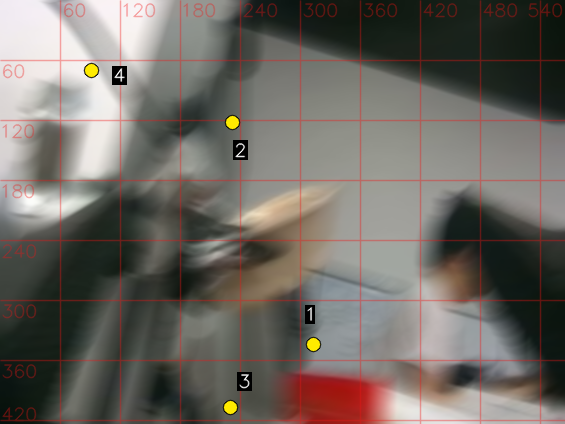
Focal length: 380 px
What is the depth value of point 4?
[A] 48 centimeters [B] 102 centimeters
B
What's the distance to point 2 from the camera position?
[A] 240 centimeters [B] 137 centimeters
B
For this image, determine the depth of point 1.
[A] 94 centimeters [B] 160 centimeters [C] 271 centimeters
C
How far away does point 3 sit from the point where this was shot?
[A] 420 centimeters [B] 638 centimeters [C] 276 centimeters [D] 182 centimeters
C
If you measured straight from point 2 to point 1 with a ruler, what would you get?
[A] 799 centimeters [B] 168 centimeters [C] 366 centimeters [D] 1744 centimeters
B
